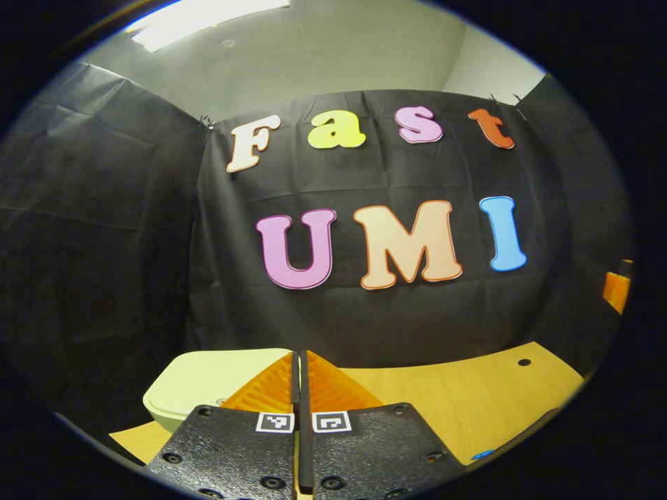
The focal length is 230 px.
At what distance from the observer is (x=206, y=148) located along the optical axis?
2.813 feet

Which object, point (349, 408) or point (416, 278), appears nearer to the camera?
point (349, 408)

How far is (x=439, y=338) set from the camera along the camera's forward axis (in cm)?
62.3

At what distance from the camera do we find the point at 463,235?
2.077 ft

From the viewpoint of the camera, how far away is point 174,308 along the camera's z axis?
0.659 m

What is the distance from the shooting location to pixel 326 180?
2.443 feet

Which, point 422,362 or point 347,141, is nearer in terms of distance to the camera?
point 422,362

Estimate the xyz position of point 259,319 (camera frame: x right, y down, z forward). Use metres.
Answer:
(-0.268, 0.293, 0.743)

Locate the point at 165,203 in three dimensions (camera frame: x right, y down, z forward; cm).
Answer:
(-62.8, -21.0, 63.8)

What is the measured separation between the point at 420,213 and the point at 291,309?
56.3 centimetres

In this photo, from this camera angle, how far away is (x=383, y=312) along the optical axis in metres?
0.667

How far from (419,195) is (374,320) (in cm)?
48.5

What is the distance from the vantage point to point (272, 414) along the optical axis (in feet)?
0.190

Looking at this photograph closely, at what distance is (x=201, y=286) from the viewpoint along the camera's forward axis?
79.1 cm

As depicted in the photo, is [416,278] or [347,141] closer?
[416,278]

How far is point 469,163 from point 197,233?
3.756ft

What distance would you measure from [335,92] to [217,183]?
0.755 m
